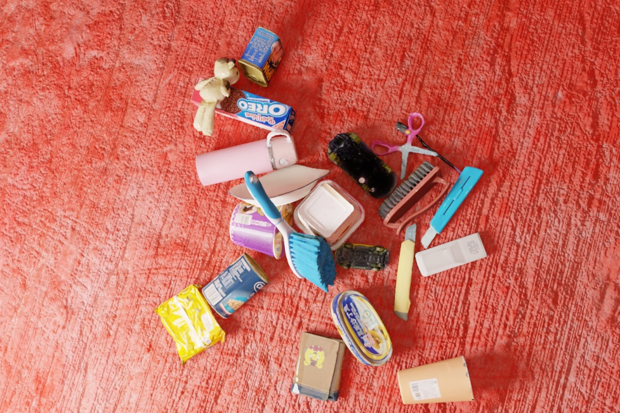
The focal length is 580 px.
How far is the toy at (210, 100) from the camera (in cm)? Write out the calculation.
Edge pixels: (230, 58), (196, 130)
Real span across the view: about 15.3 cm
Span in pixels = sqrt((230 - 196)^2 + (130 - 58)^2) = 80 px
Depth = focal length * real span / span in pixels = 580 * 15.3 / 80 = 110.9 cm
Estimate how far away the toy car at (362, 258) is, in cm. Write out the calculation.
Edge pixels: (335, 254), (389, 258)
Real span across the view: about 10.4 cm
Span in pixels = sqrt((389 - 335)^2 + (258 - 254)^2) = 54 px
Depth = focal length * real span / span in pixels = 580 * 10.4 / 54 = 111.7 cm
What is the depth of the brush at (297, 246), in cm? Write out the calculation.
Edge pixels: (244, 183), (335, 269)
Real span across the view: about 22.0 cm
Span in pixels = sqrt((335 - 244)^2 + (269 - 183)^2) = 125 px
Depth = focal length * real span / span in pixels = 580 * 22.0 / 125 = 102.1 cm
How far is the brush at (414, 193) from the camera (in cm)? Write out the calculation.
Edge pixels: (383, 223), (440, 168)
Real span across the view: about 14.9 cm
Span in pixels = sqrt((440 - 383)^2 + (223 - 168)^2) = 79 px
Depth = focal length * real span / span in pixels = 580 * 14.9 / 79 = 109.4 cm
